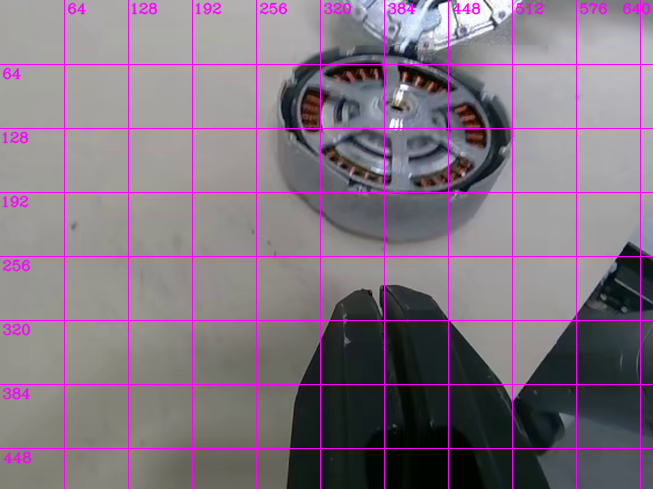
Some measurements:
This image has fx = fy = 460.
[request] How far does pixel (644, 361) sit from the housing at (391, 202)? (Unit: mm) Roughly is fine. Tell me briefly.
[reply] Straight-line distance, the housing at (391, 202) to pixel (644, 361): 268 mm.
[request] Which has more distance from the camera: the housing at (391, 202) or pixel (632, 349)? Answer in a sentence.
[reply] Depth comparison of pixel (632, 349) and the housing at (391, 202): the farther is pixel (632, 349).
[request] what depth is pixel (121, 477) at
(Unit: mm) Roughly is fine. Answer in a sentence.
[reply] The estimated depth of pixel (121, 477) from the camera is 112 mm.
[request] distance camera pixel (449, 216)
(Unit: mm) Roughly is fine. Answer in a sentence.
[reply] The camera sees pixel (449, 216) at a depth of 162 mm.
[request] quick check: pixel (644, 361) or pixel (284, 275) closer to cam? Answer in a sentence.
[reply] For pixel (644, 361) versus pixel (284, 275), closer to the camera is pixel (284, 275).
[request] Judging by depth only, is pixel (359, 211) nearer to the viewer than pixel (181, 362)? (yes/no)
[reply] No
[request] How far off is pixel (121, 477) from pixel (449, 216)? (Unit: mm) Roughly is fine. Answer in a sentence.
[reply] The vector from pixel (449, 216) to pixel (121, 477) has a length of 127 mm.
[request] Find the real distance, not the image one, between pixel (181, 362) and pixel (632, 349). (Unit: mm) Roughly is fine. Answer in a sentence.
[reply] Pixel (181, 362) and pixel (632, 349) are 322 mm apart.
